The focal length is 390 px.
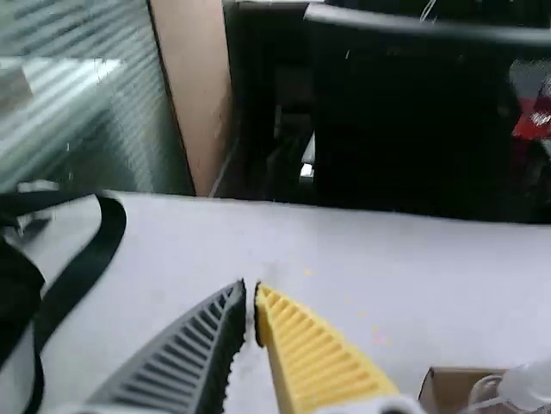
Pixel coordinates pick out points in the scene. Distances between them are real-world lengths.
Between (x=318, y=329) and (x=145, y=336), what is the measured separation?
0.999 ft

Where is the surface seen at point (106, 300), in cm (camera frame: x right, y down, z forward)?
(-16.9, 9.2, 38.8)

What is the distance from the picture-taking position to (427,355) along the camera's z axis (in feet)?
1.106

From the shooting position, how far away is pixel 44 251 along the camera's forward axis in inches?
17.16

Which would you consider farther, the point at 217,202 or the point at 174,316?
the point at 217,202

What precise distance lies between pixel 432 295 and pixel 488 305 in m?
0.050

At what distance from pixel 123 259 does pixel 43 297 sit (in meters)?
0.082

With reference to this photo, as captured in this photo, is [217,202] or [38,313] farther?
[217,202]

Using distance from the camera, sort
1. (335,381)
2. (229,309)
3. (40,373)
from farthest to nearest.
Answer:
(40,373) > (229,309) > (335,381)

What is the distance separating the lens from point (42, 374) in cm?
33.7

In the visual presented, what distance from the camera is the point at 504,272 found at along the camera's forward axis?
15.47 inches

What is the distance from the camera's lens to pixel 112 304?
0.385 meters

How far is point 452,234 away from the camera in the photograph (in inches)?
16.91

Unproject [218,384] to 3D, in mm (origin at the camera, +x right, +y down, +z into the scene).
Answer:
(-13, 40, 89)

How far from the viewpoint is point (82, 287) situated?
1.308 ft

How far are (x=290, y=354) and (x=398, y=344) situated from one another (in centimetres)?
28.6

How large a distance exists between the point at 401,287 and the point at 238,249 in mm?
174

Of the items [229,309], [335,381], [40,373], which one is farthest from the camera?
[40,373]

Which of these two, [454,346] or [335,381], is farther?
[454,346]

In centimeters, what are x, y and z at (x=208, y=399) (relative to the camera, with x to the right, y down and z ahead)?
(-1.4, 4.0, 8.2)

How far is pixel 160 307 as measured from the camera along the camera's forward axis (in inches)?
14.95

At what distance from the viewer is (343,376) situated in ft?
0.278

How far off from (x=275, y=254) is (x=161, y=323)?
0.435ft
